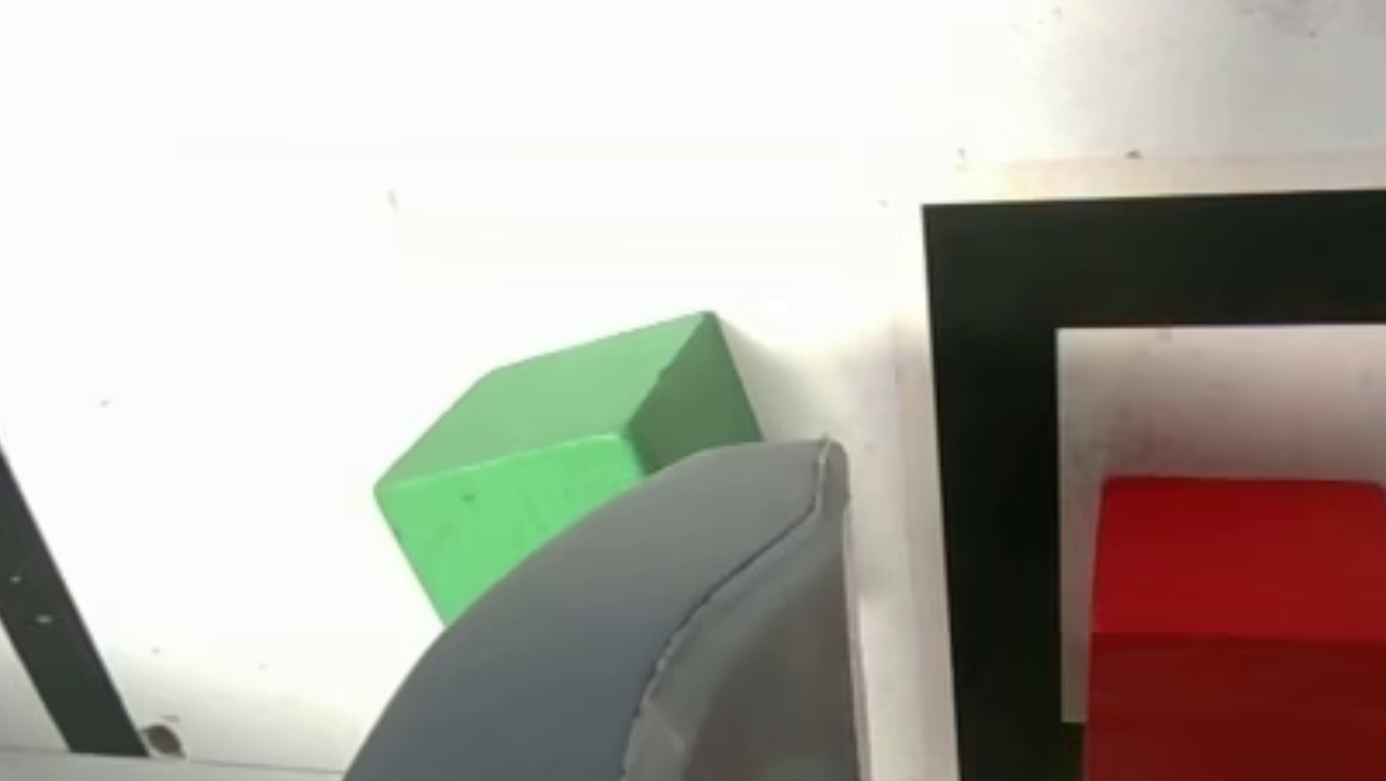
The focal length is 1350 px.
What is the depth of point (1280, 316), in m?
0.183
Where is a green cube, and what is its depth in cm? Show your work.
Pixel: (551, 437)
Edges: (398, 539), (725, 345)
Size in the image = sqrt((725 - 398)^2 + (539 - 345)^2) = 380 px
Real size ≈ 5.4 cm
Distance = focal length * real size / size in the image = 1350 * 5.4 / 380 = 19.2 cm
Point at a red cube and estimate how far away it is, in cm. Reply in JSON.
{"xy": [1259, 630], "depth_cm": 16.6}
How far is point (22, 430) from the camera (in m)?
0.239
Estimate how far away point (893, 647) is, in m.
0.227
